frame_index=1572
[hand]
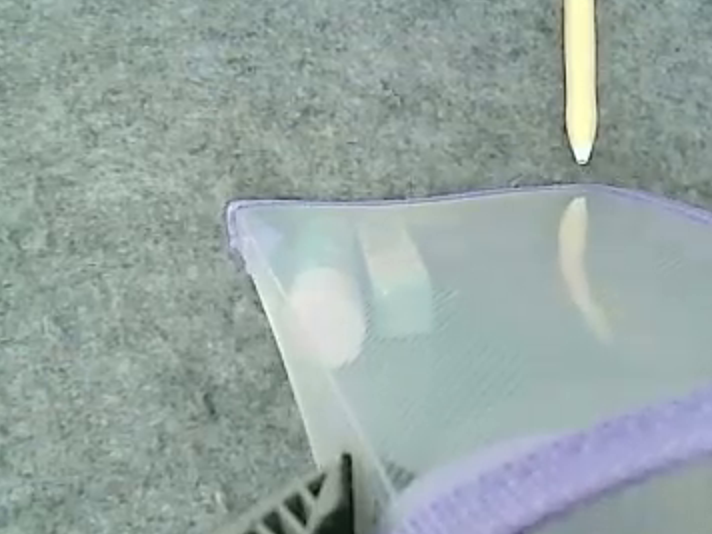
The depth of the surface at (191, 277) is 293mm.
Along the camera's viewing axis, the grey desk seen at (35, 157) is 303mm out.
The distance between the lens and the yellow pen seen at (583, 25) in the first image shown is 329mm.
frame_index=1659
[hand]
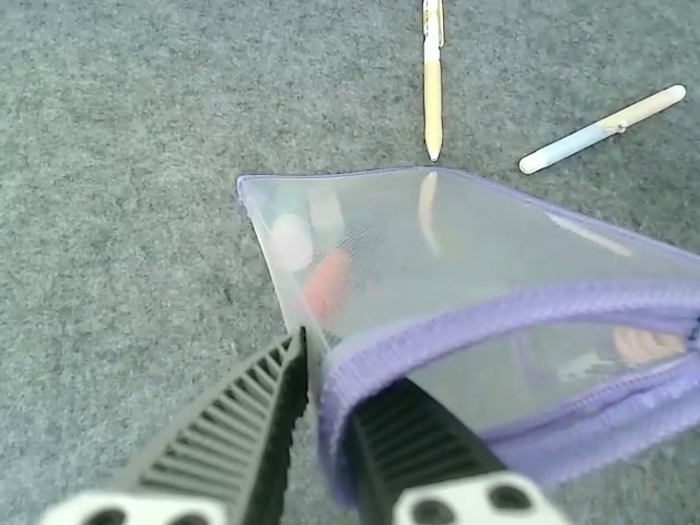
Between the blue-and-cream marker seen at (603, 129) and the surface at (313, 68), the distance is 195mm.
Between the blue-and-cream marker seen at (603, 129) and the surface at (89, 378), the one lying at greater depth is the blue-and-cream marker seen at (603, 129).
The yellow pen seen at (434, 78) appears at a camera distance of 322mm.
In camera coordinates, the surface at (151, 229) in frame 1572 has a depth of 298mm.
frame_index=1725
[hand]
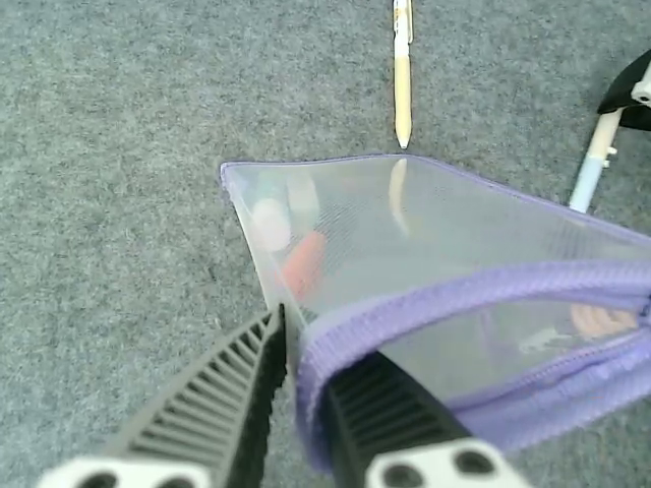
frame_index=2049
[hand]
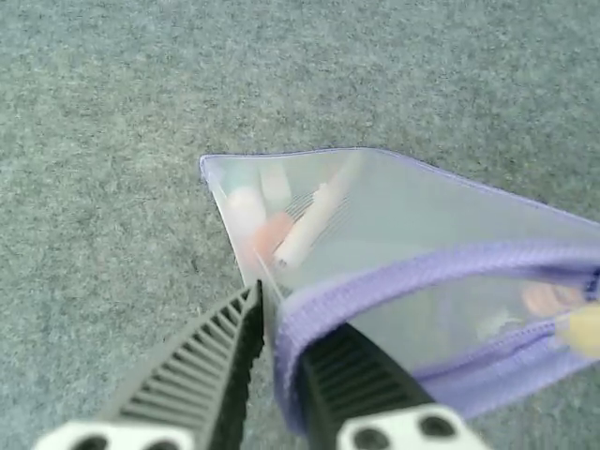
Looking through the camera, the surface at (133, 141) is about 289mm away.
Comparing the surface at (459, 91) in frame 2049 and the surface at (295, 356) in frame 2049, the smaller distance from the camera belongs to the surface at (295, 356) in frame 2049.
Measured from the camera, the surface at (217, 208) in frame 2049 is 284mm away.
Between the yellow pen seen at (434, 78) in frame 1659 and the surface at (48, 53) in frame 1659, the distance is 238mm.
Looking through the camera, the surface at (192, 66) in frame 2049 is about 312mm away.
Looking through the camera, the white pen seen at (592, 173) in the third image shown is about 322mm away.
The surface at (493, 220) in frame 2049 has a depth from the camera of 282mm.
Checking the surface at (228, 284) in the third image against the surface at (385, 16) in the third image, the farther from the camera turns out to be the surface at (385, 16) in the third image.
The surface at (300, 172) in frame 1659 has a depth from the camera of 299mm.
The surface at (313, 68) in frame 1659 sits 319mm from the camera.
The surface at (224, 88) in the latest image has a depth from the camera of 311mm.
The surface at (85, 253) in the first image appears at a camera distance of 293mm.
